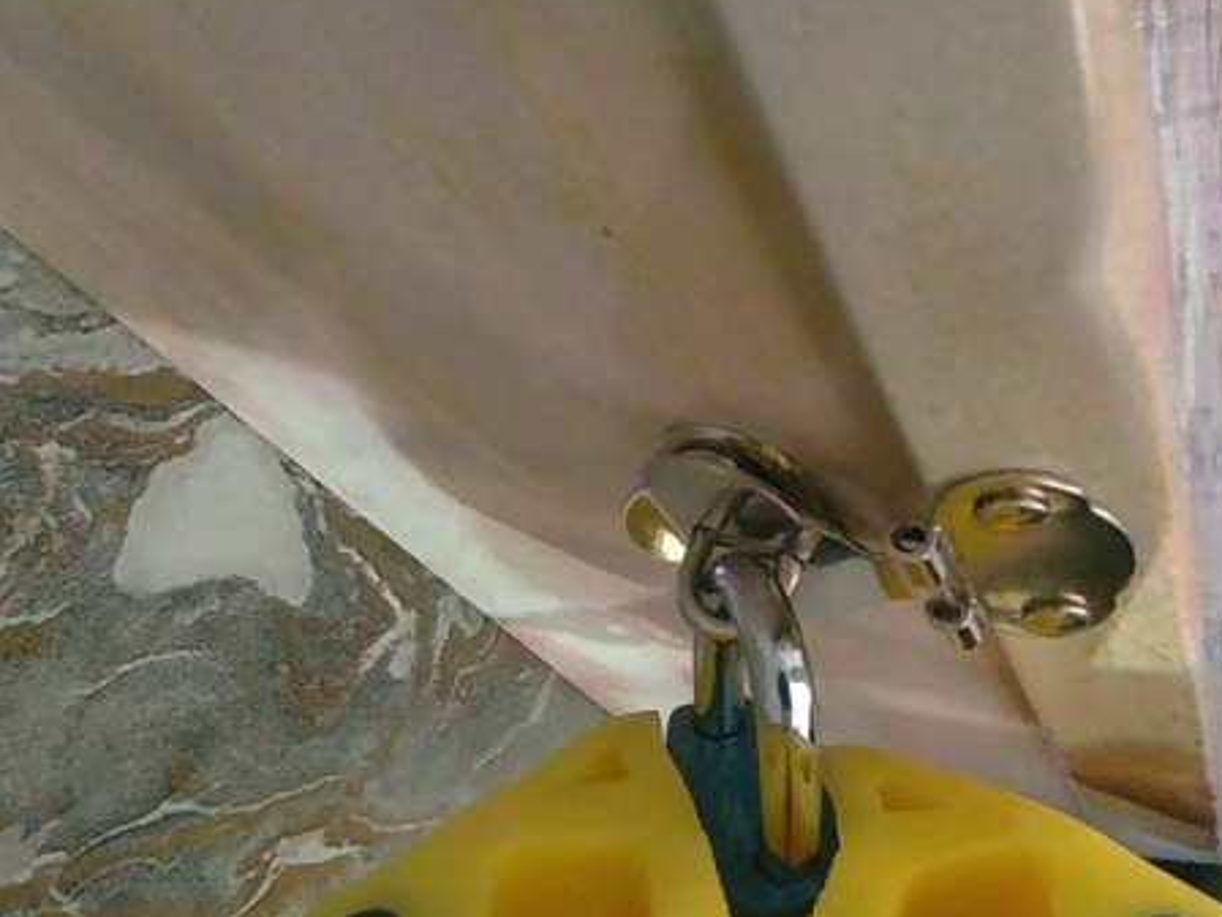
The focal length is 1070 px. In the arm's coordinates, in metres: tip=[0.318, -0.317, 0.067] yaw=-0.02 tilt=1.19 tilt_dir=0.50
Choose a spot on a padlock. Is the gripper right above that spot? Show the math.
Padlock: pixel (738, 795)
Where the gripper would land: (335, 734)
Offset right in the image: about -0.009 m, after correcting for the viewing angle (in raw pixels, the point is right of the landing spot)
Offset up in the image: about 0.004 m
Image right, in the arm's axes = (cos(yaw), sin(yaw)) = (cos(-0.02), sin(-0.02)) = (1.000, -0.020)
Image up, in the arm's axes = (-sin(yaw), cos(yaw)) = (0.020, 1.000)
Move = offset right * image right + offset up * image up = -0.009 * (1.000, -0.020) + 0.004 * (0.020, 1.000) = (-0.009, 0.004) m
Goal = tip + move = (0.318, -0.317) + (-0.009, 0.004) = (0.309, -0.313) m
Length of the move = sqrt((-0.009)^2 + 0.004^2) = 0.010 m
Lined up (within 0.02 m)? 0.010 < 0.02, so yes
